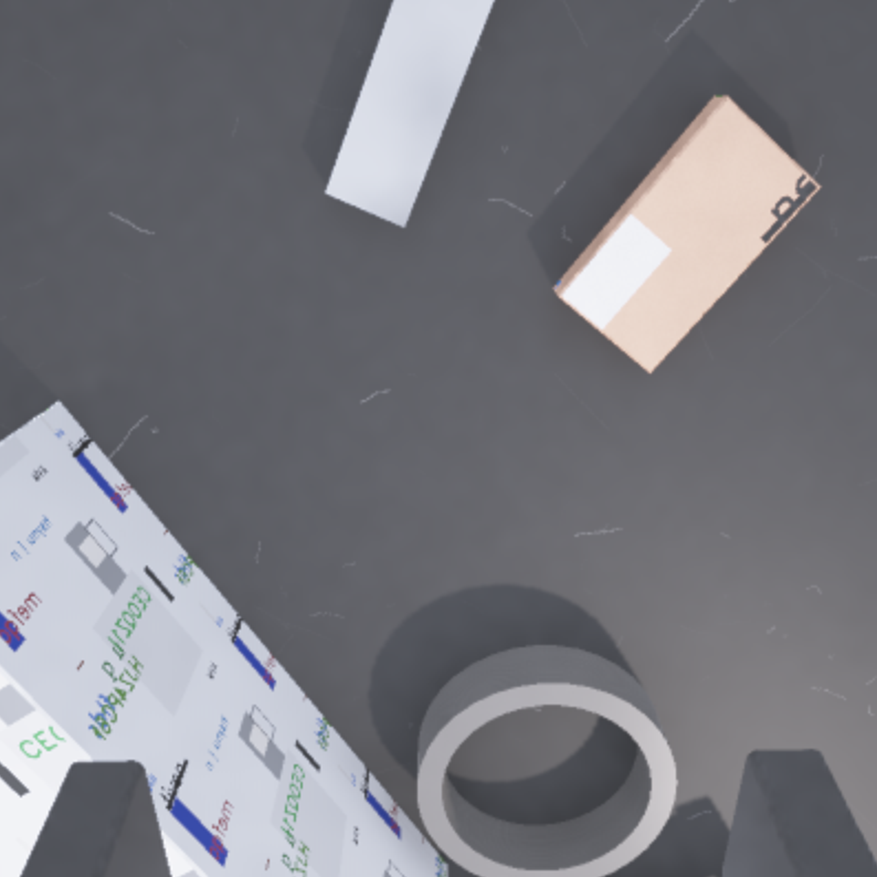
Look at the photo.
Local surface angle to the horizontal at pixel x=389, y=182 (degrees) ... 0
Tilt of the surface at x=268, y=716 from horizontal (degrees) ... 90
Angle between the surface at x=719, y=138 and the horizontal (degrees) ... 0
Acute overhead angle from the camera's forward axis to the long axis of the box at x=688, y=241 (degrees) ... 39
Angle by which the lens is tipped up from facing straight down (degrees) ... 19
